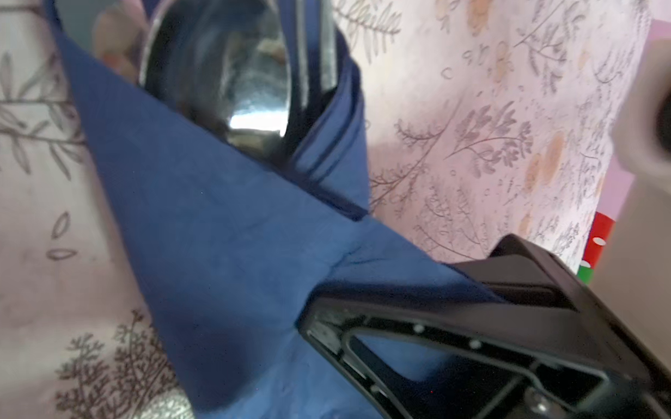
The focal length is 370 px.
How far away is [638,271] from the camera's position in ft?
0.375

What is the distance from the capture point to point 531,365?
0.315 feet

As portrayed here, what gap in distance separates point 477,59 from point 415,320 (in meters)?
0.123

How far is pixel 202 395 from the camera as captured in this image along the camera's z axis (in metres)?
0.095

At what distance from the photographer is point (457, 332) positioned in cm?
9.9

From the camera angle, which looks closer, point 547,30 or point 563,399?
point 563,399

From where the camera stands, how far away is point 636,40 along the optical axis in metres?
0.399

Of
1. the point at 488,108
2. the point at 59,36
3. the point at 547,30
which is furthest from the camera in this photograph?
the point at 547,30

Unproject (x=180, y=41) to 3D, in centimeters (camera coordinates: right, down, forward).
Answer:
(-3.0, -3.0, 7.1)

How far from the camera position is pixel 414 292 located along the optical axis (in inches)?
4.23

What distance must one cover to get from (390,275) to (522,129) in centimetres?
17.2

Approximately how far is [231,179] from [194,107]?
0.016 meters

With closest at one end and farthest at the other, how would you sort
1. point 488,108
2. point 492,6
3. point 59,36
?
point 59,36 → point 492,6 → point 488,108

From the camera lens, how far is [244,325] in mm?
96

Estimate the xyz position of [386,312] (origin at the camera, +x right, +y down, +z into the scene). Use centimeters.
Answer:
(1.4, 2.7, 10.2)

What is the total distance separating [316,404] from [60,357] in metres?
0.078

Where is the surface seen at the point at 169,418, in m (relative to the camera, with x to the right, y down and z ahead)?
(-0.046, 0.054, 0.096)

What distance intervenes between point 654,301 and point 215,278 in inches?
4.88

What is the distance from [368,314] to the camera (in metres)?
0.102

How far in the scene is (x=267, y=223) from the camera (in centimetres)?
8.8

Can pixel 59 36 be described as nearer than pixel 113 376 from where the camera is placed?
Yes

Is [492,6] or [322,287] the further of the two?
[492,6]

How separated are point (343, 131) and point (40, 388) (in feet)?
0.286
